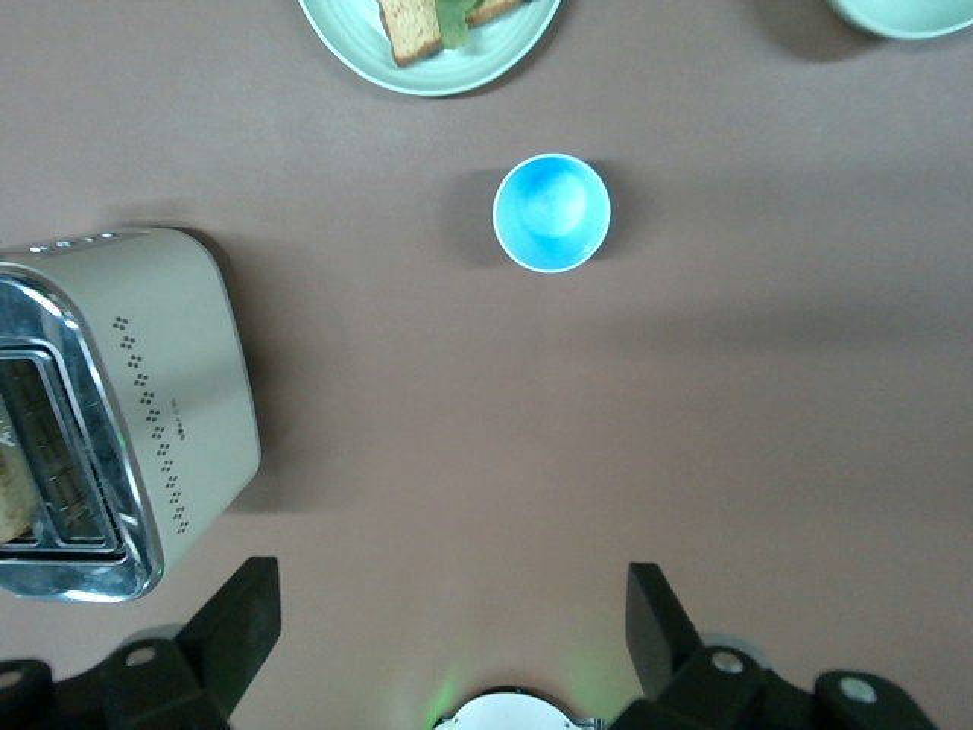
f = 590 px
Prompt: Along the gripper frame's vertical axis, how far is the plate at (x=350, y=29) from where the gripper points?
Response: Up 0.288 m

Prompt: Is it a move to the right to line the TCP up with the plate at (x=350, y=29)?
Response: No

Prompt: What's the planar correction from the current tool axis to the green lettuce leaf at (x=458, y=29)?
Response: Left 0.013 m, then up 0.273 m

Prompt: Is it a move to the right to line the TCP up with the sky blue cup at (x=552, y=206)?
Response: Yes

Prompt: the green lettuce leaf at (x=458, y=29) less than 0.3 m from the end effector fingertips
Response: No

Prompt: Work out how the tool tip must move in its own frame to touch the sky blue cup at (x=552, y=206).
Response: Right 0.058 m, then up 0.165 m, then forward 0.314 m

